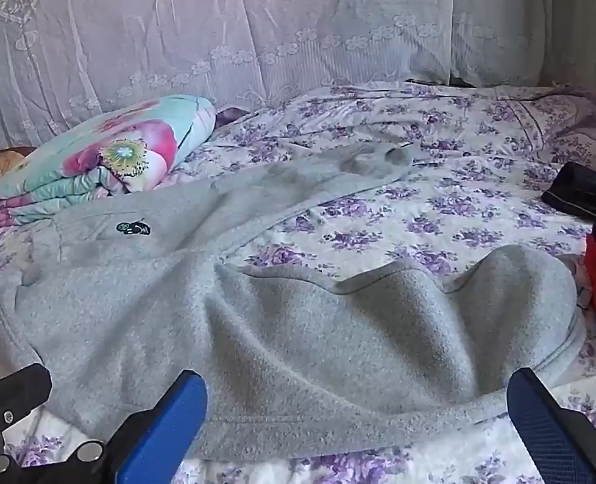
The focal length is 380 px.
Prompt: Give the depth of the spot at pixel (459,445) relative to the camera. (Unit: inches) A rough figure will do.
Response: That's 8 inches.

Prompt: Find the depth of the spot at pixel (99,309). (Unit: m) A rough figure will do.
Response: Its depth is about 0.33 meters.

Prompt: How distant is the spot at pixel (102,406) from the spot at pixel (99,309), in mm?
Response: approx 110 millimeters

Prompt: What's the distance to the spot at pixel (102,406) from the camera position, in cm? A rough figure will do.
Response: Around 25 centimeters.

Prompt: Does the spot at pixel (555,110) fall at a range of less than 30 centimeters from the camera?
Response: No

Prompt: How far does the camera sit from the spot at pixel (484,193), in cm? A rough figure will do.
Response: The camera is 54 centimeters from the spot at pixel (484,193).

